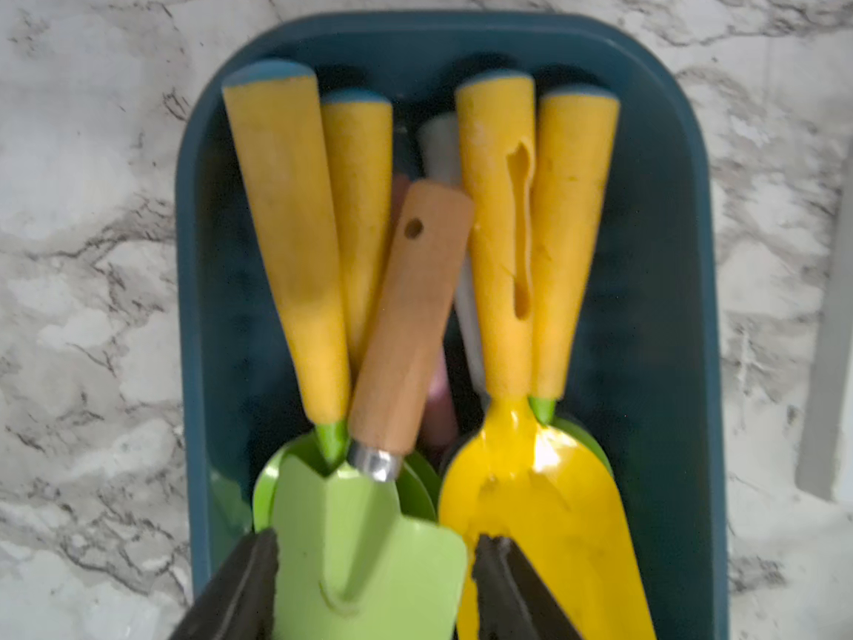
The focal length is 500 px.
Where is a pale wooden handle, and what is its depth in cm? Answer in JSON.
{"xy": [438, 211], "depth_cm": 15.8}
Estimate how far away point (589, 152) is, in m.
0.161
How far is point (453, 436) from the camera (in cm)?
19.6
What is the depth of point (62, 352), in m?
0.198
